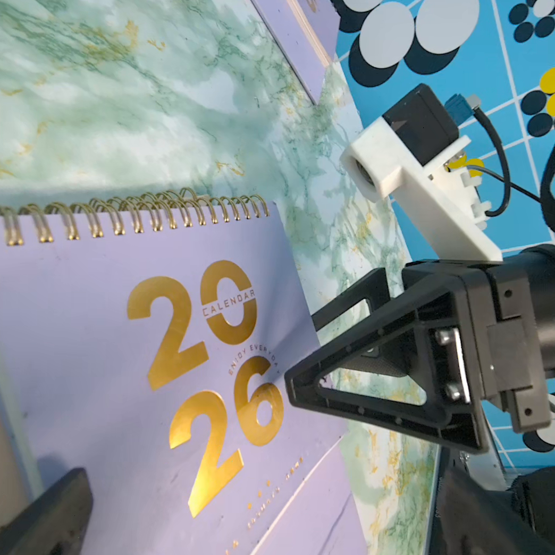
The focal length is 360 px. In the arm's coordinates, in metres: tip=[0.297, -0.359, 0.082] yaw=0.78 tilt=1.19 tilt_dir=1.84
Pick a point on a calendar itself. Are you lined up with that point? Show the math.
Calendar itself: at (136, 305)
Going straight down, the gripper lands at: (152, 486)
Error right in the image ≈ -0.019 m
Error up in the image ≈ 0.056 m
Image right, in the arm's axes = (cos(yaw), sin(yaw)) = (cos(0.78), sin(0.78)) = (0.711, 0.703)
Image up, in the arm's axes = (-sin(yaw), cos(yaw)) = (-0.703, 0.711)
Move = error right × image right + error up × image up = -0.019 × (0.711, 0.703) + 0.056 × (-0.703, 0.711) = (-0.053, 0.026) m
Target = tip + move = (0.297, -0.359) + (-0.053, 0.026) = (0.244, -0.333) m
Distance to move = √((-0.053)² + 0.026²) = 0.059 m
Lined up (within 0.02 m)? 0.059 ≥ 0.02, so no
